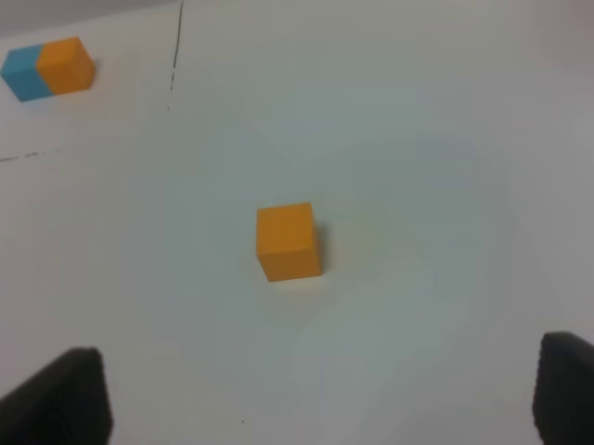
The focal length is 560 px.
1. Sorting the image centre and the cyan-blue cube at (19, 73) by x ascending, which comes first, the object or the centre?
The object
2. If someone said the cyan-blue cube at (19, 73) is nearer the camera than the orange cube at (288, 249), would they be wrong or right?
Wrong
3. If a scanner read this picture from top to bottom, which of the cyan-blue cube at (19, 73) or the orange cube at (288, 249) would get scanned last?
The orange cube
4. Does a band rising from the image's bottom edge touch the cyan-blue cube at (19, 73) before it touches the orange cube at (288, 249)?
No
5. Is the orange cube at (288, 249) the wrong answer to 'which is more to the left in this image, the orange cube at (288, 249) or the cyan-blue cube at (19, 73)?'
Yes
